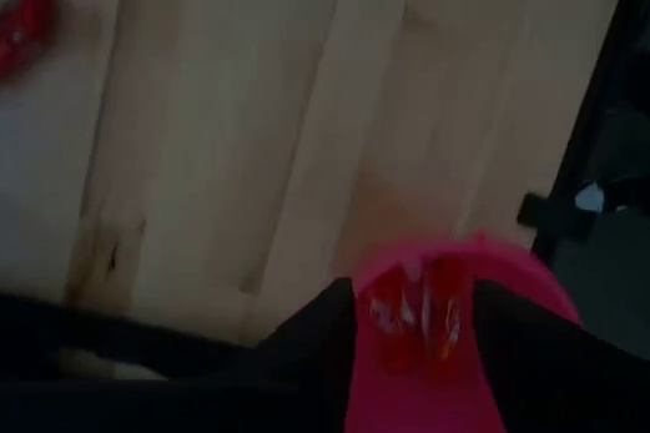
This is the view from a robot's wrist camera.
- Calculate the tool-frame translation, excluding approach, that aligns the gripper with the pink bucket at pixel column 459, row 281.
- The in-plane displacement from the gripper axis to the pink bucket at pixel column 459, row 281 amounts to 0.049 m to the right and 0.088 m down.
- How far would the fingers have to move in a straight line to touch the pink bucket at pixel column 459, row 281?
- The gap between the jaw tips and the pink bucket at pixel column 459, row 281 is about 0.206 m.
